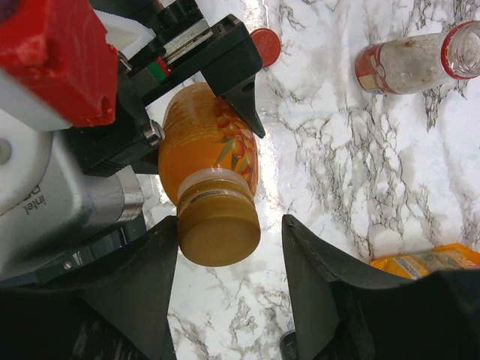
> Suppose a laser rangefinder on the camera measures both. Which reflection returns later, the red cap located at x=265, y=39 or the orange juice bottle located at x=207, y=157?
the red cap
> With pixel rows counted downward from the top edge, which has the larger row number, the orange juice bottle located at x=207, y=157 or the red cap located at x=265, y=39?
the orange juice bottle
> If the red cap located at x=265, y=39 were perfectly sharp in this shot, would any blur on the orange juice bottle located at x=207, y=157 come from it being in front of the focus or behind the focus?
in front of the focus
